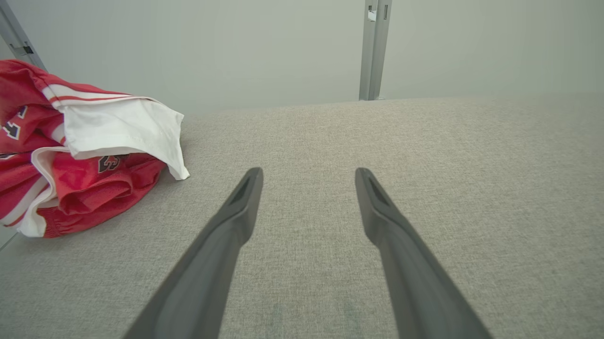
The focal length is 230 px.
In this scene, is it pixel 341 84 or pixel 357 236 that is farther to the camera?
pixel 341 84

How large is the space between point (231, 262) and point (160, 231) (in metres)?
0.186

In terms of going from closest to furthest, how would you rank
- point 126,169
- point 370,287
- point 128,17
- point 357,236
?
point 370,287, point 357,236, point 126,169, point 128,17

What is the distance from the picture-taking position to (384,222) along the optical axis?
0.252ft

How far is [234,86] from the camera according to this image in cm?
71.4

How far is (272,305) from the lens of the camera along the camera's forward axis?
16.1cm

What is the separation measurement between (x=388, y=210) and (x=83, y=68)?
3.137ft

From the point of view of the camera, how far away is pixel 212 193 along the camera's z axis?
24.9 centimetres

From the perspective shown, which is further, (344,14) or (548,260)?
(344,14)

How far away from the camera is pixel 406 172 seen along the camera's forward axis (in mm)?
248

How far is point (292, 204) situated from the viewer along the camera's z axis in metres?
0.227

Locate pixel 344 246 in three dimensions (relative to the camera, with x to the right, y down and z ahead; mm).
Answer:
(35, 70, 189)

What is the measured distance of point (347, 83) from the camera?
71.9 centimetres

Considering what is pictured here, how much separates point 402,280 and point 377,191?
0.111 feet

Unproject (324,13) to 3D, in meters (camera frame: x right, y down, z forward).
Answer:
(0.063, -0.397, 0.606)

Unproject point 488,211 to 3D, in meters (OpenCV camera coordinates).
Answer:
(0.169, 0.045, 0.201)

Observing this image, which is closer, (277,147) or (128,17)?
(277,147)

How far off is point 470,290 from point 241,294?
0.164 metres

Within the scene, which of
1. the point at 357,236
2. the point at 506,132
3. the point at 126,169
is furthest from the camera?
the point at 506,132

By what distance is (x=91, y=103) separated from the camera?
0.212 m

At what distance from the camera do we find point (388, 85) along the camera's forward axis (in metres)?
0.733

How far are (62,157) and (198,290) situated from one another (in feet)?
0.822
